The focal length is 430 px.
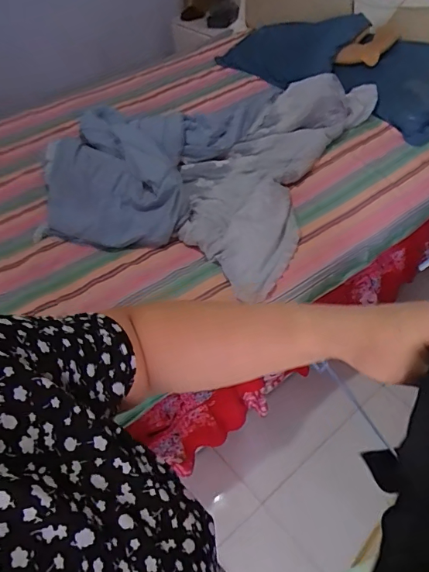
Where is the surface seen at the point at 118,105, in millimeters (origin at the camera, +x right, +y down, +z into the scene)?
(-481, -905, 2174)

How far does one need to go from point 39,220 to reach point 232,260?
0.784 metres

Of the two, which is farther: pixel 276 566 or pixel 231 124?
pixel 231 124

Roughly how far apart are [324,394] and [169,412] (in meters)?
0.592

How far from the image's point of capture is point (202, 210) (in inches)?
55.76

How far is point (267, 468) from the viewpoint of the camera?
1388mm

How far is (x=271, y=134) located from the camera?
5.323 feet

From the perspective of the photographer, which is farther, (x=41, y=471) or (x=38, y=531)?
(x=41, y=471)

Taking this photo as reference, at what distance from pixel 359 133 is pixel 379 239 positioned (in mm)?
499

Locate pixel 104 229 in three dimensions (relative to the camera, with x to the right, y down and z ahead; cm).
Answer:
(-37.6, -19.1, 147.4)

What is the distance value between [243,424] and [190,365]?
43.21 inches

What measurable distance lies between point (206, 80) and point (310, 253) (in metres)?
1.173

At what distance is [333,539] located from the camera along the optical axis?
1.219 metres

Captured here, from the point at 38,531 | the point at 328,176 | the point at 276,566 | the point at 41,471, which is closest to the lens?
the point at 38,531

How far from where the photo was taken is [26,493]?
0.225 meters

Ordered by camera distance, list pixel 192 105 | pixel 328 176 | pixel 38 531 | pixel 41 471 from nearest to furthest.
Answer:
1. pixel 38 531
2. pixel 41 471
3. pixel 328 176
4. pixel 192 105

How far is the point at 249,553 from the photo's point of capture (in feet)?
4.083

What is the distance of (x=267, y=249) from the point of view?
49.27 inches

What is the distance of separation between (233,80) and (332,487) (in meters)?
1.703

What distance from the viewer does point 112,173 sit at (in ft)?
4.855

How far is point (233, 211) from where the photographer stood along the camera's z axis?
1.390 meters

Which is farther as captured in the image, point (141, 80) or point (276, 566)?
point (141, 80)

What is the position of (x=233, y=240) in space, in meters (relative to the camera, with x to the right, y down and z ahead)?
(0.056, -0.134, 1.282)
